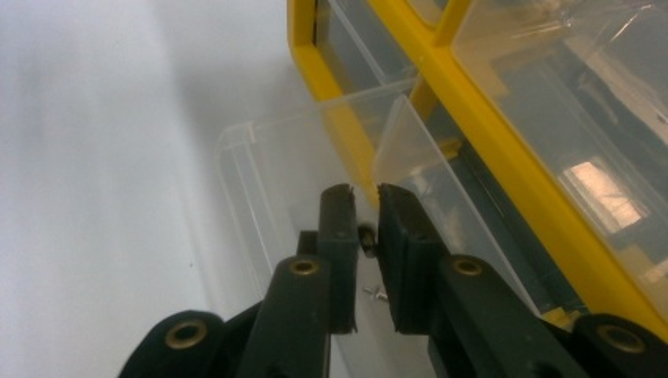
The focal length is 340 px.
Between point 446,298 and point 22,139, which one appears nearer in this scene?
point 446,298

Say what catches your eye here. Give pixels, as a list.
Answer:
- tiny screw (377, 293)

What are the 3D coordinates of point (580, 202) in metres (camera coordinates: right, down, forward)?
(0.074, 0.004, 0.102)

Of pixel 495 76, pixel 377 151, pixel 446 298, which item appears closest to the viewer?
pixel 446 298

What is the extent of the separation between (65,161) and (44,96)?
0.198 ft

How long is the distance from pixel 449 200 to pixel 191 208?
0.158 metres

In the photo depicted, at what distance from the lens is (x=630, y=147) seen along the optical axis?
0.090 meters

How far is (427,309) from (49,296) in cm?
20.6

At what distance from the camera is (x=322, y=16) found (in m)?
0.236

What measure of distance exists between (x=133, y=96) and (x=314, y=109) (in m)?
0.186

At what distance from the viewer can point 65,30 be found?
273 mm

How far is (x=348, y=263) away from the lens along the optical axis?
0.252 feet

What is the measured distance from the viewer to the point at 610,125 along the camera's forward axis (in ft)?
0.306

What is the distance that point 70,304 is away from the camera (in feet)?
0.598

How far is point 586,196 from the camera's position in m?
0.100

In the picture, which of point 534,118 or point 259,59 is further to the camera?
point 259,59

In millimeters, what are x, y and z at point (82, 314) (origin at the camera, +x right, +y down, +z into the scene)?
(-133, 67, 181)

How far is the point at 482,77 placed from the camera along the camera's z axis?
0.395 ft
